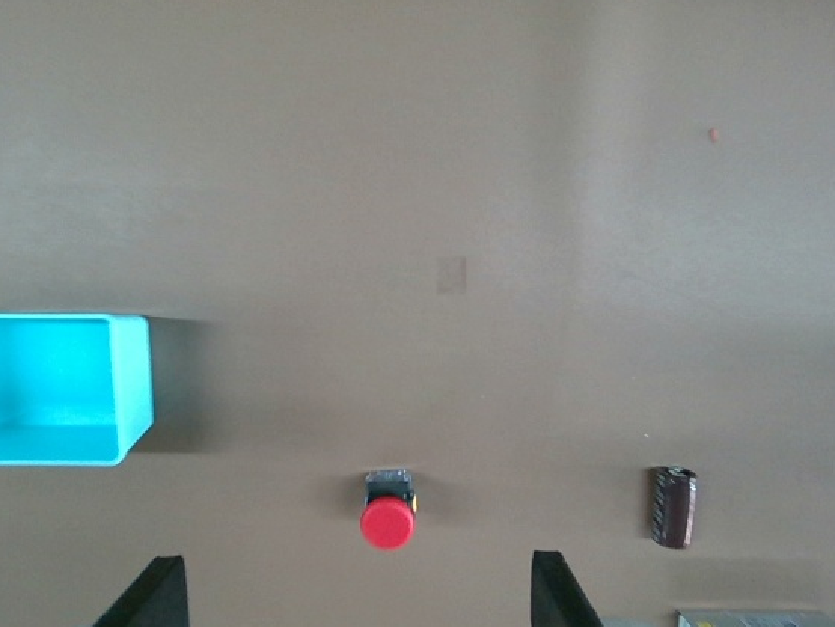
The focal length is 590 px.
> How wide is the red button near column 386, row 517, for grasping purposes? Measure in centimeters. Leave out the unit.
3.8
